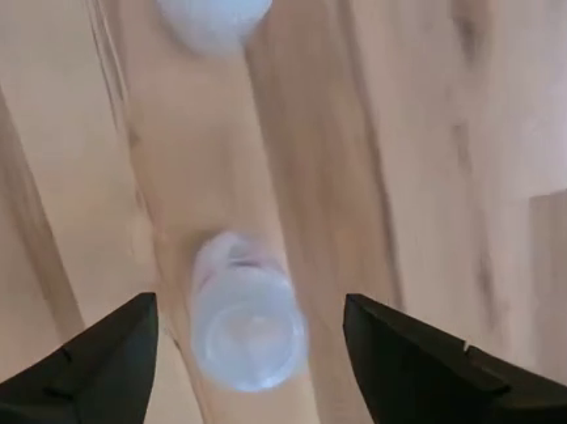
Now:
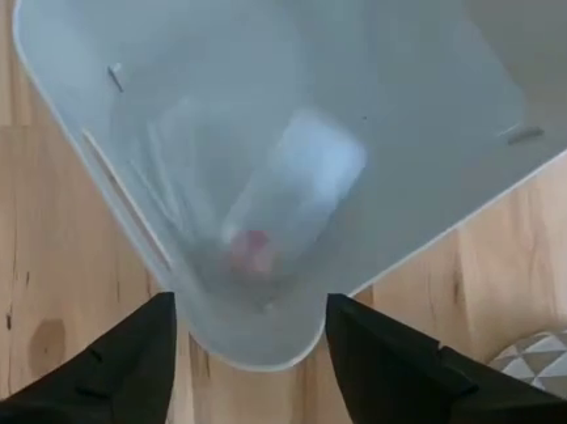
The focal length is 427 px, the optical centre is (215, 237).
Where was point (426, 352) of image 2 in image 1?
on the gripper
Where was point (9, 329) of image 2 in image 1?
out of view
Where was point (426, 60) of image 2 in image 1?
out of view
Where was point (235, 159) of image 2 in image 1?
out of view
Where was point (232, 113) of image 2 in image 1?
out of view
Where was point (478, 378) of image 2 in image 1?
on the gripper
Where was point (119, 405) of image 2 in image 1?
on the gripper
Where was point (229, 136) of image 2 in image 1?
out of view
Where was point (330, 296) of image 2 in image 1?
on the gripper
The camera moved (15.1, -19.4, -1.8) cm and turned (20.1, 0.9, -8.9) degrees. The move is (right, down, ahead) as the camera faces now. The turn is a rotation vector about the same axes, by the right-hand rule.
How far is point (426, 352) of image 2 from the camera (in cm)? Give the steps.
Match in image 1: it moves with the camera, so can't triangulate
Depth by eye ≈ 7.2 cm
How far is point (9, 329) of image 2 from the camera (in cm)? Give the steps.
Match in image 1: out of view, so can't triangulate
Depth by eye ≈ 19.7 cm
